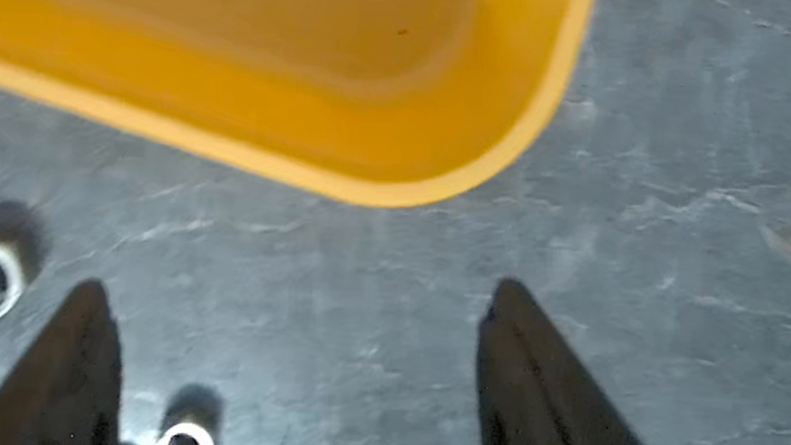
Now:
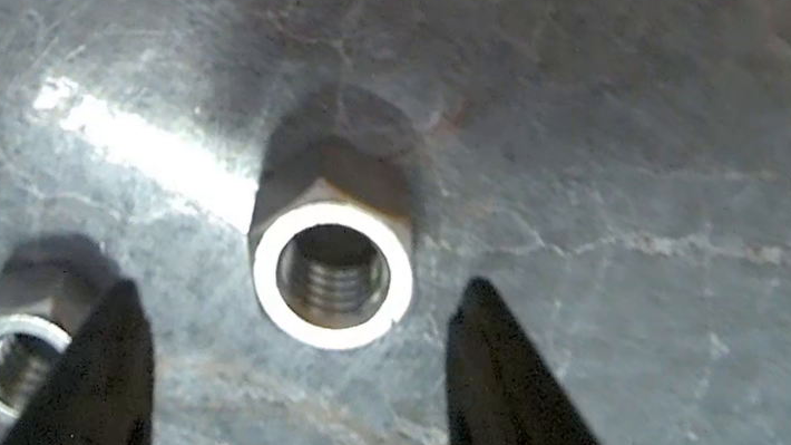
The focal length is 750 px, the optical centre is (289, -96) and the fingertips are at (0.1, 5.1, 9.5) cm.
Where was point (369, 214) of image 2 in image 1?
out of view
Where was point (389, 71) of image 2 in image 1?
[9, 184]
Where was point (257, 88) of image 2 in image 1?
out of view
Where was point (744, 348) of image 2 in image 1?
[198, 277]
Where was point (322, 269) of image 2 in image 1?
out of view
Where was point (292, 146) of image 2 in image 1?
out of view
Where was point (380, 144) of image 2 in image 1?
[13, 220]
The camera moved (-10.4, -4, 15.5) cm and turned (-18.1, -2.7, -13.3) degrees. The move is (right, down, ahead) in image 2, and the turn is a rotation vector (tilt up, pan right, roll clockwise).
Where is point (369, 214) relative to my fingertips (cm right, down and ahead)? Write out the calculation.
Same point in image 1: out of view, so can't triangulate
Depth by eye ≈ 11.0 cm
Right of the camera ≈ 1.2 cm
Down from the camera ≈ 4.2 cm
Offset = (right, down, depth) - fingertips = (1.2, 4.2, 11.0) - (0.1, 5.1, 9.5) = (1.1, -0.9, 1.5) cm
Between the fingers? no
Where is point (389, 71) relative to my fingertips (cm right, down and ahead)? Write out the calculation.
Same point in image 1: (9, 184)
Lens distortion: small
Corrected for the turn = (9, 184) rotated by (18.1, 2.7, 13.3) degrees = (35, -127)
Parallax in x = 35 - 389 = -354 px
Pixels from centre = 35 - 289 = -254 px
Depth = (focal length · move right - pixels from centre · move ahead) / parallax = (750 · (-10.4) - (-254) · 15.5) / (-354) = (-7800 - (-3937)) / (-354) = -3863 / (-354) = 10.9 cm
Right of the camera = (x - centre x) · depth / focal length = (389 - 289) · 10.9 / 750 = 1.5 cm
Down from the camera = (y - centre y) · depth / focal length = (71 - (-96)) · 10.9 / 750 = 2.4 cm
Offset = (right, down, depth) - fingertips = (1.5, 2.4, 10.9) - (0.1, 5.1, 9.5) = (1.4, -2.7, 1.4) cm
Between the fingers? no
